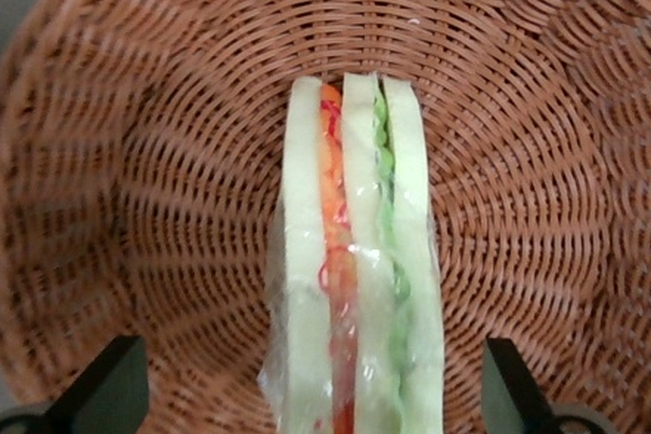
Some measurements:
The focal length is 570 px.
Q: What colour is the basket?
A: Reddish brown.
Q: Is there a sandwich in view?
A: Yes, there is.
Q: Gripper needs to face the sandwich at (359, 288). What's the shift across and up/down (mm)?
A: Correction is 12 mm to the right and 13 mm up.
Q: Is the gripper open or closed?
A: The gripper is open.
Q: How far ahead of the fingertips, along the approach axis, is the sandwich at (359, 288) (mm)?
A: Roughly 13 mm.
